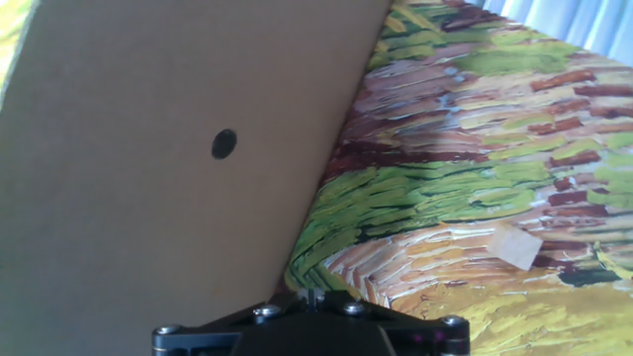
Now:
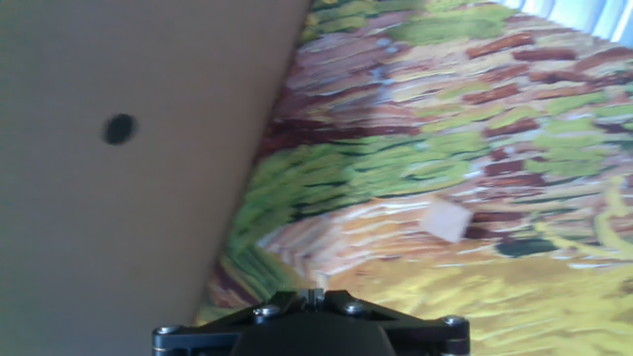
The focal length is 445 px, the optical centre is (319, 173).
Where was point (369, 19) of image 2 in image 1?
[437, 48]
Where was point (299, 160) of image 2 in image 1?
[365, 182]
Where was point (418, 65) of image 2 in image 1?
[484, 95]
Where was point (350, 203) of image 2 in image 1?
[416, 226]
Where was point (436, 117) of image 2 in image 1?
[502, 145]
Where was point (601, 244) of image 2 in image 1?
out of view
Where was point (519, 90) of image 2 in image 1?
[581, 123]
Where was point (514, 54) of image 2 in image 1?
[576, 89]
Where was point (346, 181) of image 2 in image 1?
[412, 204]
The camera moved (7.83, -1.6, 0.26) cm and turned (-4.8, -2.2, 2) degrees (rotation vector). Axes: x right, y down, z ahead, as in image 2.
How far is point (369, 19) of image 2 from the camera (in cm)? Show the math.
Same point in image 1: (437, 48)
Lens distortion: small
Corrected for the turn = (437, 48) rotated by (4.8, 2.2, -2) degrees = (454, 1)
Parallax in x = 454 - 369 = 85 px
Pixels from centre = 454 - 319 = 135 px
Depth = (focal length * move right - pixels from centre * move ahead) / parallax = (445 * 7.83 - 135 * 0.26) / 85 = (3484.35 - 35.1) / 85 = 3449.25 / 85 = 40.6 cm
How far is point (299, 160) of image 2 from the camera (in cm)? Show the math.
Same point in image 1: (365, 182)
Lens distortion: small
Corrected for the turn = (365, 182) rotated by (4.8, 2.2, -2) degrees = (382, 143)
Parallax in x = 382 - 299 = 83 px
Pixels from centre = 382 - 319 = 63 px
Depth = (focal length * move right - pixels from centre * move ahead) / parallax = (445 * 7.83 - 63 * 0.26) / 83 = (3484.35 - 16.38) / 83 = 3467.97 / 83 = 41.8 cm
